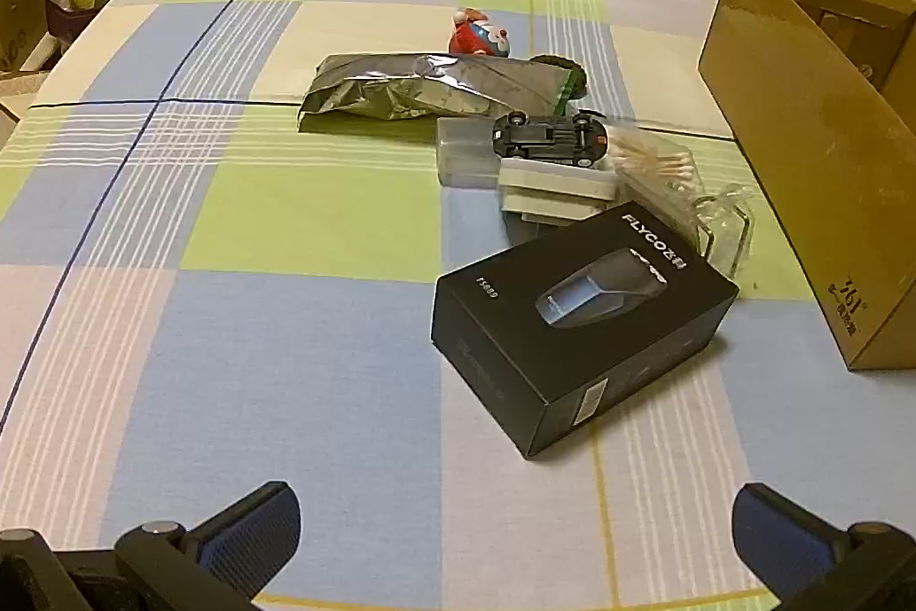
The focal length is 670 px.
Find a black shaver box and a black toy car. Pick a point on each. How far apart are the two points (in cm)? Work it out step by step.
Black shaver box: pixel (581, 330), depth ≈ 28.6 cm
Black toy car: pixel (550, 135), depth ≈ 36.9 cm
Offset across the image ≈ 11.2 cm
Depth offset = 36.9 - 28.6 = 8.3 cm
Distance = sqrt(offset across the image^2 + depth offset^2) = sqrt(11.2^2 + 8.3^2) = 13.9 cm
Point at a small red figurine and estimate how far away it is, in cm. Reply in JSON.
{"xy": [479, 33], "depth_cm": 45.2}
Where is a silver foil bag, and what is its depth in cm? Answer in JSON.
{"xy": [430, 90], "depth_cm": 39.1}
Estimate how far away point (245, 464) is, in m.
0.264
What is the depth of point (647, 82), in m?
0.518
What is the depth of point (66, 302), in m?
0.295
